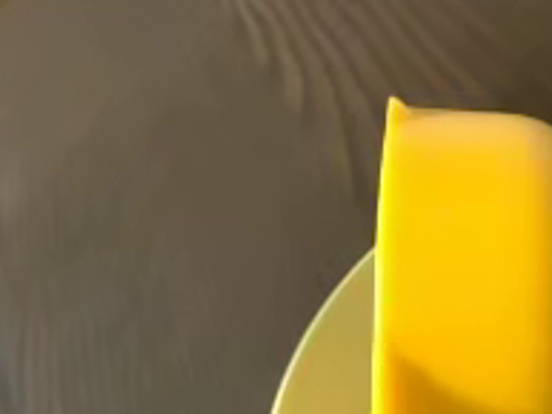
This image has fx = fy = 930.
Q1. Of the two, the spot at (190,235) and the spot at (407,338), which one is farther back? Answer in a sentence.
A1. The spot at (190,235), it's more distant.

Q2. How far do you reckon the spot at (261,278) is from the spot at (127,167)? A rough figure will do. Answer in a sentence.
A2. It comes to 164 mm.

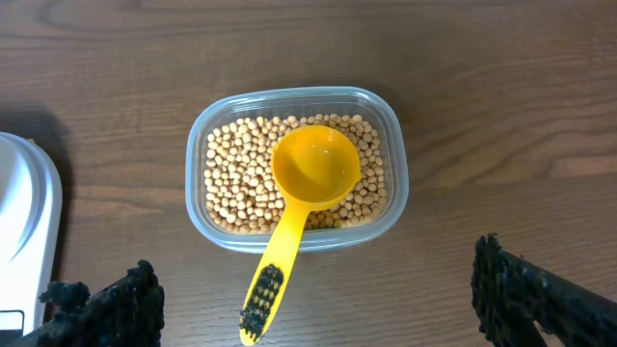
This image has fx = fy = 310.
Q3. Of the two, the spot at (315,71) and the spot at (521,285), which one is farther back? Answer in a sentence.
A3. The spot at (315,71), it's more distant.

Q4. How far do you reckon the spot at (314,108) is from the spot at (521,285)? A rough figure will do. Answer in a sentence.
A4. It comes to 201 mm.

